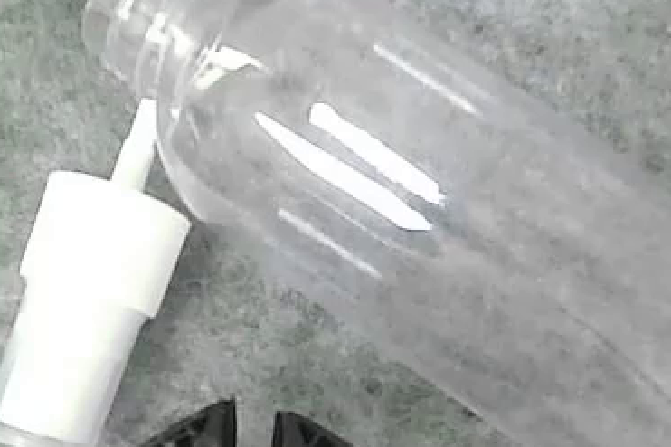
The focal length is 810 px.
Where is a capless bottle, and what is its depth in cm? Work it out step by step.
Position in the image: (474, 281)
Edge pixels: (368, 335), (527, 95)
Size in pixels = sqrt((527 - 368)**2 + (335 - 95)**2) = 288 px
Real size ~ 5.2 cm
Distance = focal length * real size / size in pixels = 810 * 5.2 / 288 = 14.6 cm
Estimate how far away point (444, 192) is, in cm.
14.3
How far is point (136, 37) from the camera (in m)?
0.148
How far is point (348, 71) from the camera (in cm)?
14.6
